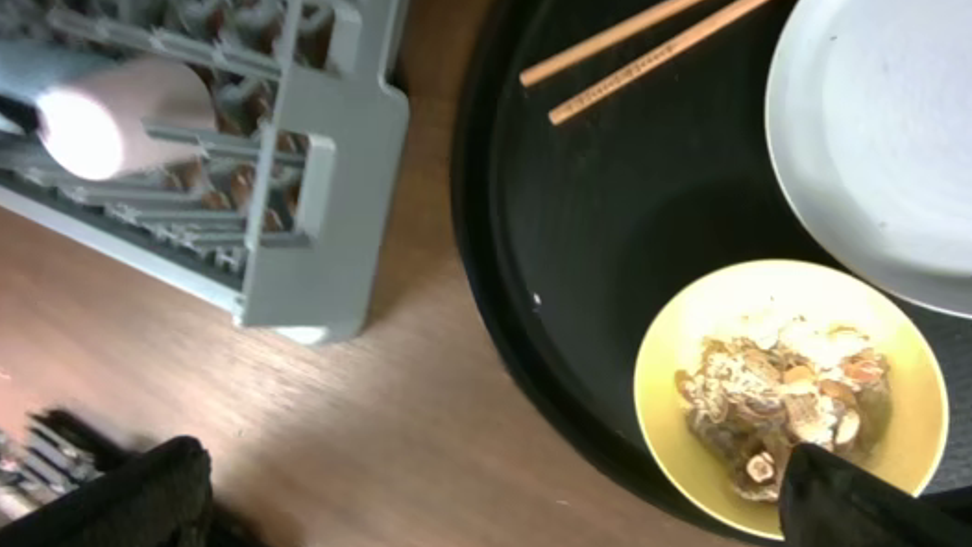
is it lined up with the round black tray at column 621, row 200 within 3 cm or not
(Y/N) N.
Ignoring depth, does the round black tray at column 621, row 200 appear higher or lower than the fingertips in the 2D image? Higher.
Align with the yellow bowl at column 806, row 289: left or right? Right.
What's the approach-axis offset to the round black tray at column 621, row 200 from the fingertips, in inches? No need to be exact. 9 in.
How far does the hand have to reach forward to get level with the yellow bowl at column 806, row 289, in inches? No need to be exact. 6 in.
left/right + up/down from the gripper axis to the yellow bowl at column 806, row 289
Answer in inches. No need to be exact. Right by 5 in; down by 2 in.
